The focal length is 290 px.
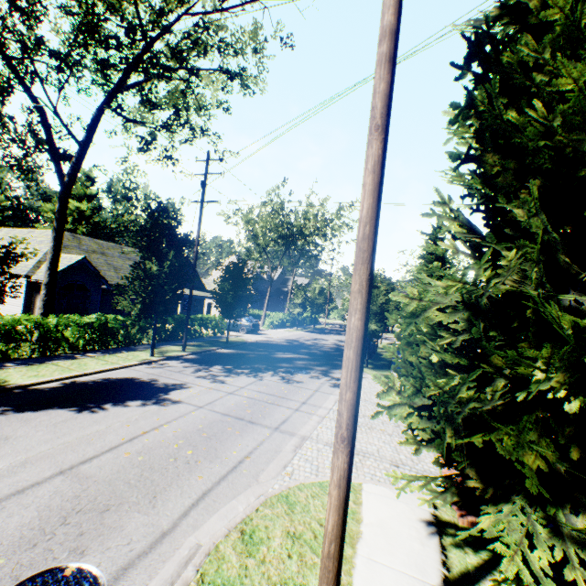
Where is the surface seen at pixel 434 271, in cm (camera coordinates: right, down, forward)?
(234, -36, 485)

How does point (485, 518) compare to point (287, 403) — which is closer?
point (485, 518)

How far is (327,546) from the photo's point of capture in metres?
2.87

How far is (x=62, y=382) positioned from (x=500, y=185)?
44.2ft

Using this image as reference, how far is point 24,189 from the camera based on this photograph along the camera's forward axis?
67.7 metres

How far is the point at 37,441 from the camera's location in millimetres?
6520

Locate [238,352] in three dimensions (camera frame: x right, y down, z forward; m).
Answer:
(-3.58, 3.94, 19.25)

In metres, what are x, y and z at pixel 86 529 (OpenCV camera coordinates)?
(-3.10, 3.56, 4.40)

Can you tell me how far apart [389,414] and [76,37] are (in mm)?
21013

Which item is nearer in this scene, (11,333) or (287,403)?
(287,403)

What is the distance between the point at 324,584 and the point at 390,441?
6349 millimetres

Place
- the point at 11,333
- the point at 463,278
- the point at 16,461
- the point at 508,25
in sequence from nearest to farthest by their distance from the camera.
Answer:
1. the point at 463,278
2. the point at 508,25
3. the point at 16,461
4. the point at 11,333

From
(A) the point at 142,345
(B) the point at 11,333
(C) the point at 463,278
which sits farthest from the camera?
(A) the point at 142,345

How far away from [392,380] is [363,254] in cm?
211

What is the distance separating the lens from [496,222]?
4129 mm

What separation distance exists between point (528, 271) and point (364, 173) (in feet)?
7.81

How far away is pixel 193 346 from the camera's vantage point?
752 inches

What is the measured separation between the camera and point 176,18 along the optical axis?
14211 millimetres

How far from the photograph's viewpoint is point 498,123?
143 inches

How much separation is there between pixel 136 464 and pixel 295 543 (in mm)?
3679

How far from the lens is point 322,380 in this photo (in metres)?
14.6

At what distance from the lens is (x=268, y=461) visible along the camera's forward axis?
6758 millimetres
